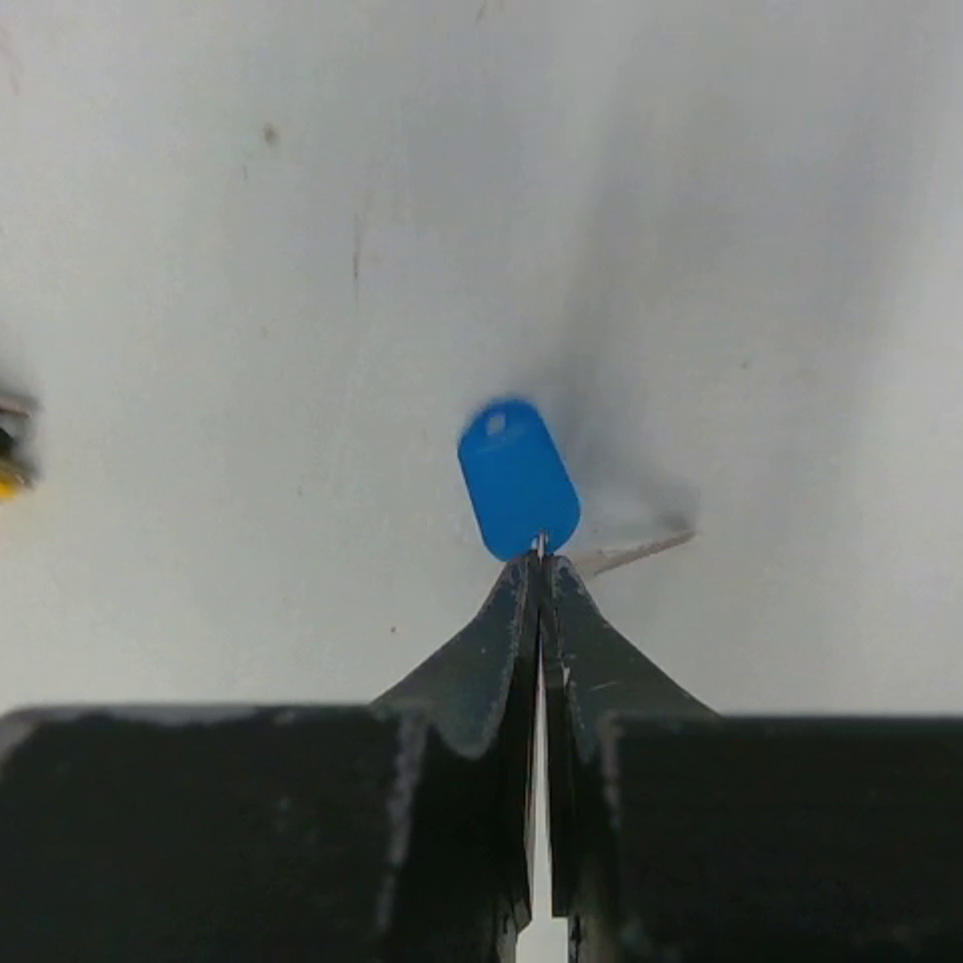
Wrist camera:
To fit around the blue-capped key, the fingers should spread 2.4 cm.
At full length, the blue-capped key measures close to 3.4 cm.
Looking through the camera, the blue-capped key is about 19.0 cm away.
